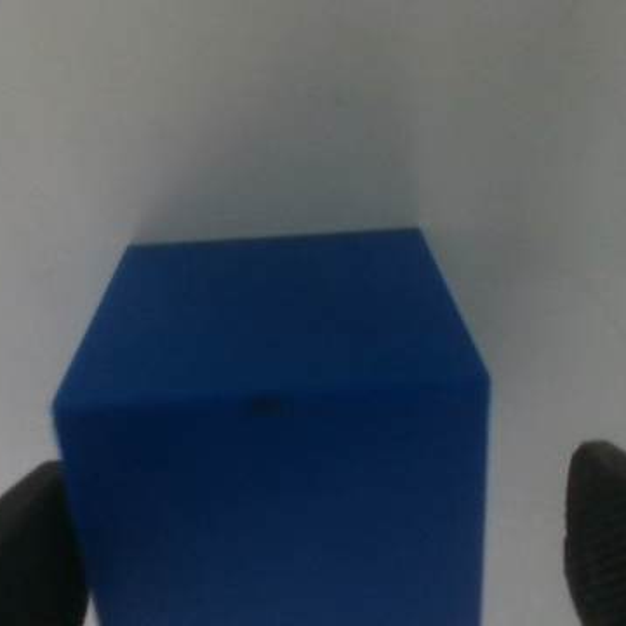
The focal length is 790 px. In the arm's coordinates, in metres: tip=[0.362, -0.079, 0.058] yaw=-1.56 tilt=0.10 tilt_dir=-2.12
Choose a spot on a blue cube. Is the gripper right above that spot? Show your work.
Blue cube: pixel (272, 418)
Where the gripper would land: (333, 517)
Error right in the picture ≈ -0.009 m
Error up in the picture ≈ 0.027 m
Picture right, in the arm's axes = (cos(yaw), sin(yaw)) = (cos(-1.56), sin(-1.56)) = (0.011, -1.000)
Picture up, in the arm's axes = (-sin(yaw), cos(yaw)) = (1.000, 0.011)
Move = error right × picture right + error up × picture up = -0.009 × (0.011, -1.000) + 0.027 × (1.000, 0.011) = (0.027, 0.009) m
New position = tip + move = (0.362, -0.079) + (0.027, 0.009) = (0.389, -0.070) m
Distance to move = √(0.027² + 0.009²) = 0.028 m
Lined up (within 0.02 m)? 0.028 ≥ 0.02, so no
